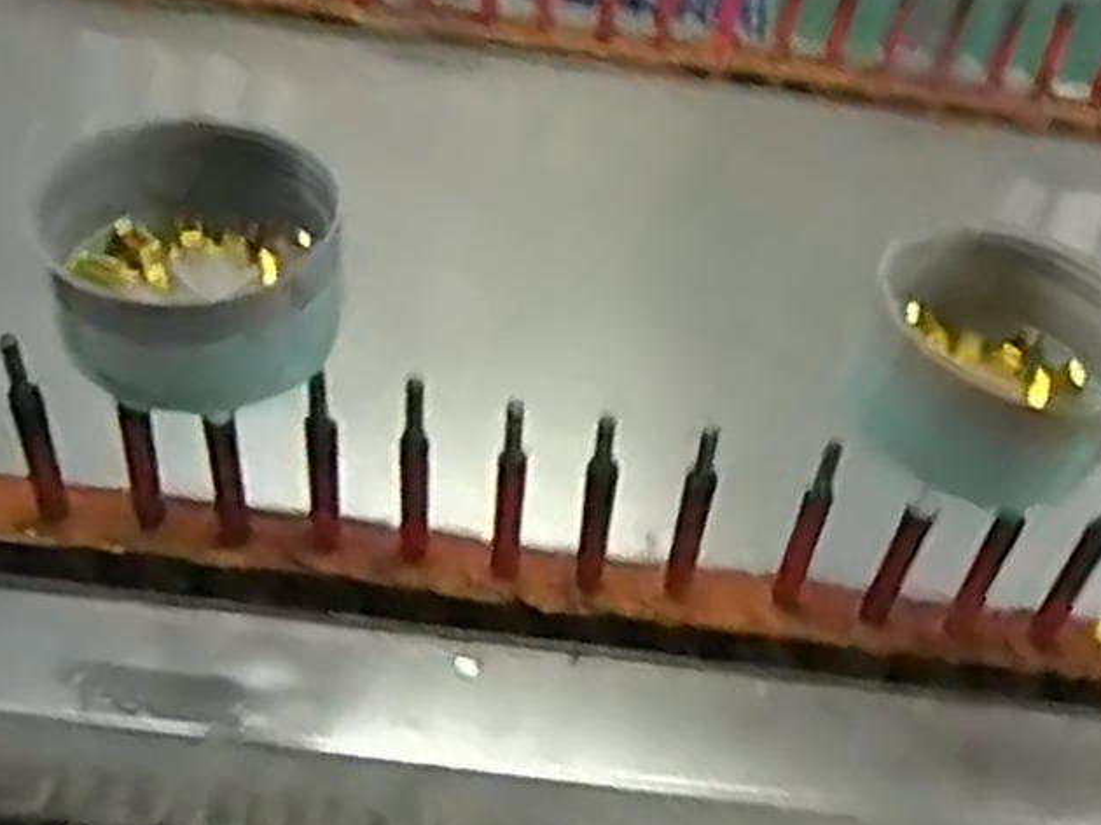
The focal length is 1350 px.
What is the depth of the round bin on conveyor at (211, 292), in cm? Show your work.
Endpoints: (33, 225), (341, 225)
Real size ≈ 14.3 cm
Size in the image = 341 - 33 = 308 px
Depth = focal length * real size / size in the image = 1350 * 14.3 / 308 = 62.7 cm
